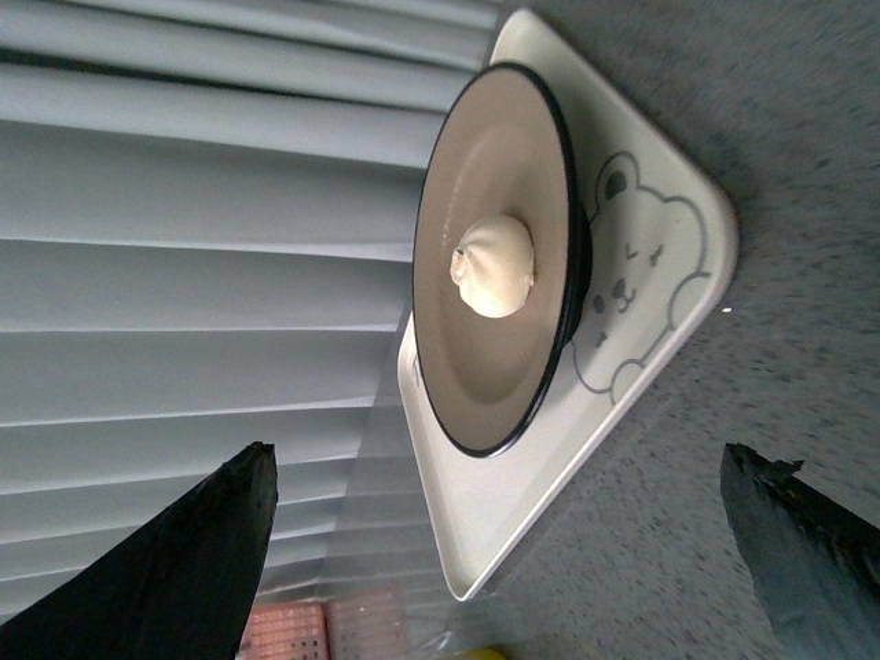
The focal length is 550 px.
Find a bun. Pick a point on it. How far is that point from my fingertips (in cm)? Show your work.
Where the fingertips would meet: at (483, 459), depth ≈ 10.0 cm
Bun: at (495, 266), depth ≈ 30.4 cm
Forward = object depth - fingertip depth = 30.4 - 10.0 = 20.4 cm
Right of the fingertips ≈ 2.3 cm
Down from the fingertips ≈ -6.1 cm
Total distance = sqrt(forward^2 + right^2 + down^2) = sqrt(20.4^2 + 2.3^2 + (-6.1)^2) = 21.4 cm
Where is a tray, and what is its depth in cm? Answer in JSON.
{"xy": [461, 536], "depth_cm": 45.3}
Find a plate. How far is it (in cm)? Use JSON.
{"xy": [466, 370], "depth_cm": 37.3}
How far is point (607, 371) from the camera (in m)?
0.273
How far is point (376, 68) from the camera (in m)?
0.424
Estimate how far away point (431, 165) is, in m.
0.398
